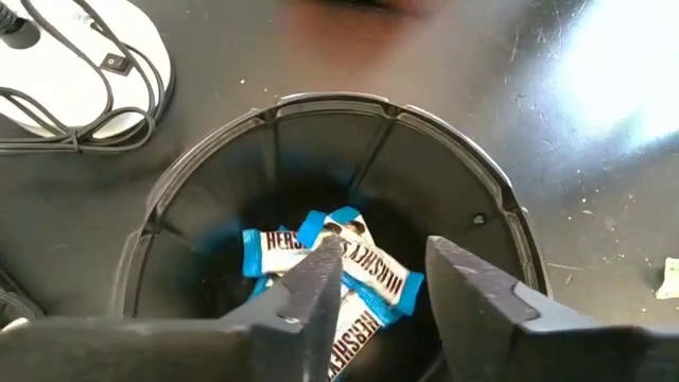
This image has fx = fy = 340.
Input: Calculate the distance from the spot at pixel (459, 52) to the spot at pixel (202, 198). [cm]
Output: 30.9
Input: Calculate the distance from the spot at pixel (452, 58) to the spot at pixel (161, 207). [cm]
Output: 31.9
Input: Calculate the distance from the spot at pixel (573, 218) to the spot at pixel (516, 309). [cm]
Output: 32.3
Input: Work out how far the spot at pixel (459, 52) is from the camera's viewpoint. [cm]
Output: 35.9
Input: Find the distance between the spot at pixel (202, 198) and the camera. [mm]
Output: 169
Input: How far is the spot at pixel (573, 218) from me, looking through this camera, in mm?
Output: 323
